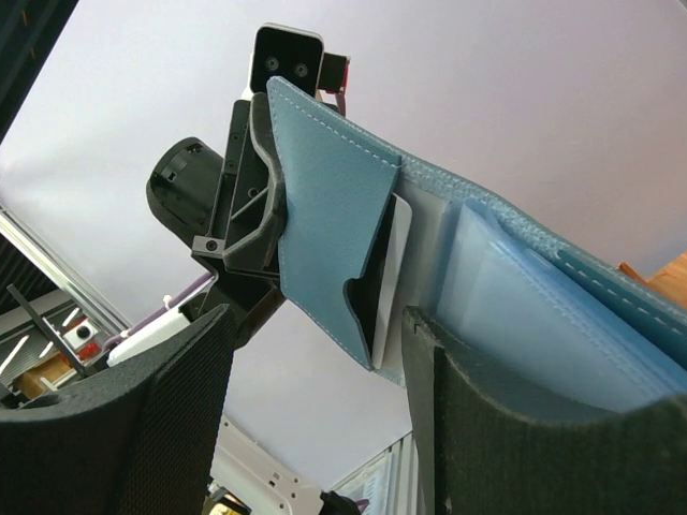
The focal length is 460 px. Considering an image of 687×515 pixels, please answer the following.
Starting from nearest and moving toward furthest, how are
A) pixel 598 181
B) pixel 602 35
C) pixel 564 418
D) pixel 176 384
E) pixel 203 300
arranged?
pixel 564 418, pixel 176 384, pixel 203 300, pixel 602 35, pixel 598 181

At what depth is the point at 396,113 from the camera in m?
0.711

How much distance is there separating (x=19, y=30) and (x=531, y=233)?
118.17 inches

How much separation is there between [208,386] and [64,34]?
87.7cm

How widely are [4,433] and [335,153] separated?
0.112 metres

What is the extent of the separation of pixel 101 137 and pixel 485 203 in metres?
0.855

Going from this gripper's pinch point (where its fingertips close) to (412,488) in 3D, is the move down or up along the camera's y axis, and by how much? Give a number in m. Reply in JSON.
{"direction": "down", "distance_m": 0.342}

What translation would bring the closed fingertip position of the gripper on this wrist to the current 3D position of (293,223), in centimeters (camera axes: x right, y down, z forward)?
(-1.1, -3.1, 2.4)

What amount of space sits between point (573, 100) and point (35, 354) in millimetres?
5226

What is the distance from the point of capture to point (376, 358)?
0.533 ft

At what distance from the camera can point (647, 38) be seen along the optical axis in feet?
2.040

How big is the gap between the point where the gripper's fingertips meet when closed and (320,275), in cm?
2.6

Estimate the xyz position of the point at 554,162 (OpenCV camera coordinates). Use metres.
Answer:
(0.314, -0.141, 0.688)

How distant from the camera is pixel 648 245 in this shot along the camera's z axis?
2.275 feet

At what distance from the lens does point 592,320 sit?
88mm

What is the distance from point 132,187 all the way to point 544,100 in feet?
2.282

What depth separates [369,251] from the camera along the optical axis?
5.66 inches

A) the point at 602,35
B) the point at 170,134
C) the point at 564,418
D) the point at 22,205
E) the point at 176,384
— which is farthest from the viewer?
the point at 22,205

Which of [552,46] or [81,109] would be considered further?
[81,109]

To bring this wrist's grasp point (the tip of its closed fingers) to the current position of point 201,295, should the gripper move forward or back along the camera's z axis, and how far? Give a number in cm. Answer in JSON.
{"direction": "forward", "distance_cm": 22.6}

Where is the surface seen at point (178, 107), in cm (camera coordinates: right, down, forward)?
(-27.6, -25.1, 76.7)

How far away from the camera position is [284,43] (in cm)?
28.2

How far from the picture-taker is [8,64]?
2372mm

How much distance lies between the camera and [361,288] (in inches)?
6.08

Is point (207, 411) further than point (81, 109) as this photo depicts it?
No

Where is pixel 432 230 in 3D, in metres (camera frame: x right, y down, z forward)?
(0.024, -0.007, 0.125)

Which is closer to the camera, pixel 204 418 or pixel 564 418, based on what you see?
pixel 564 418
